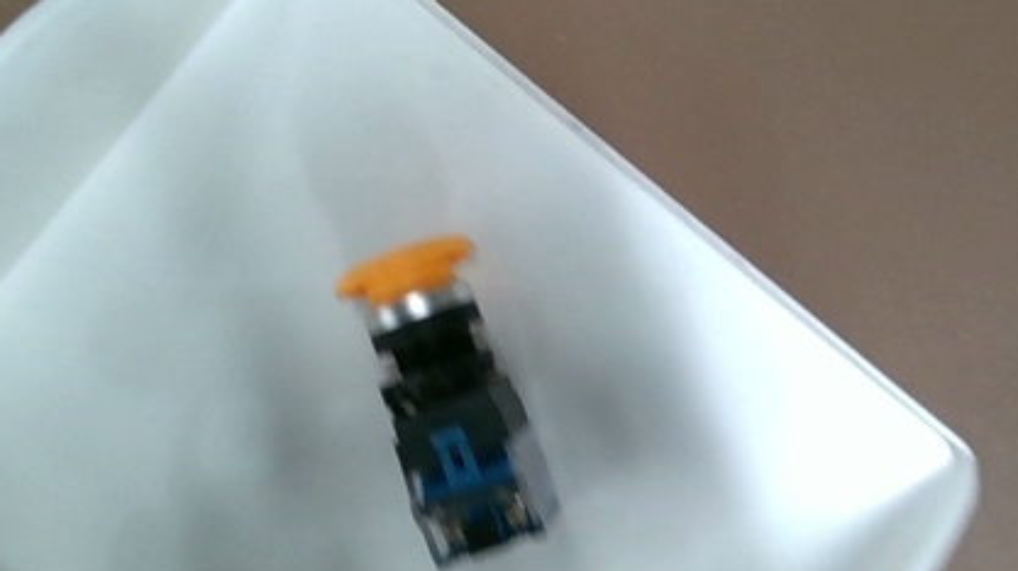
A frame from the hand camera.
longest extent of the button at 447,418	80 millimetres
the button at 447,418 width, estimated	32 millimetres
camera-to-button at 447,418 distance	235 millimetres
